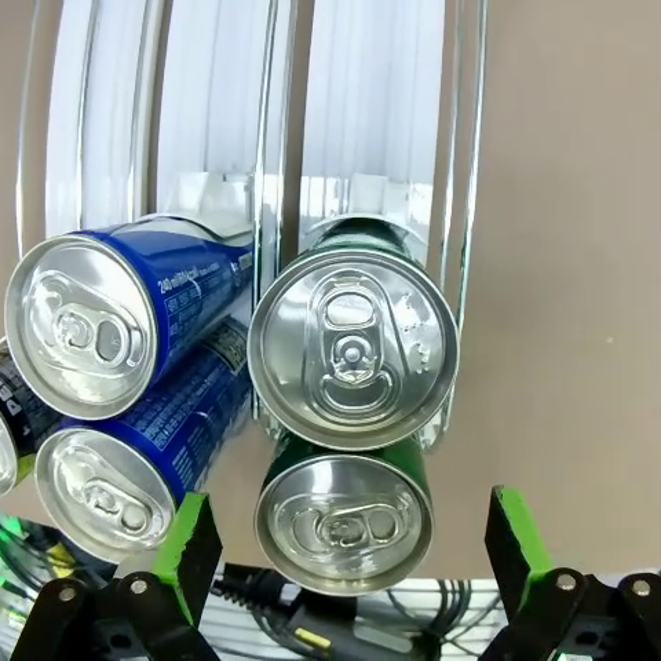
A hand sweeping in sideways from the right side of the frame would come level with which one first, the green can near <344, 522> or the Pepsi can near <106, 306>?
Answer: The green can.
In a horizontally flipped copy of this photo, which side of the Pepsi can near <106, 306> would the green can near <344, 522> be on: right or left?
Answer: Left.
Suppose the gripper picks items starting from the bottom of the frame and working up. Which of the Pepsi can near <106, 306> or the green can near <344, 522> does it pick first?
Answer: The green can.
